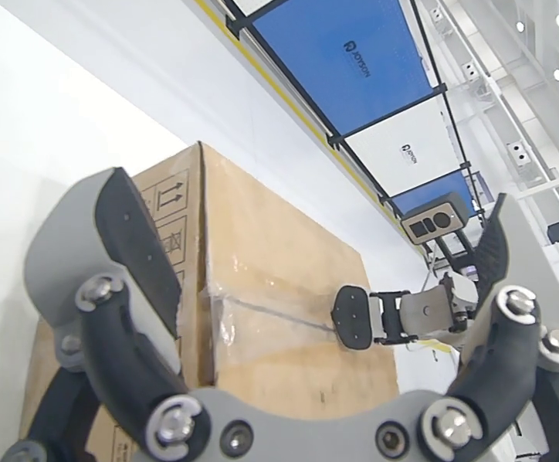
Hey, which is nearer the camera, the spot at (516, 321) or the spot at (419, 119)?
The spot at (516, 321)
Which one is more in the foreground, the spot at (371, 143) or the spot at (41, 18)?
The spot at (41, 18)
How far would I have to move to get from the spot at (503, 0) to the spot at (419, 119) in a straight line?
4.94 m
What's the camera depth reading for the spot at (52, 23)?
1.14 m
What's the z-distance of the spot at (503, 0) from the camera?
5.77 m
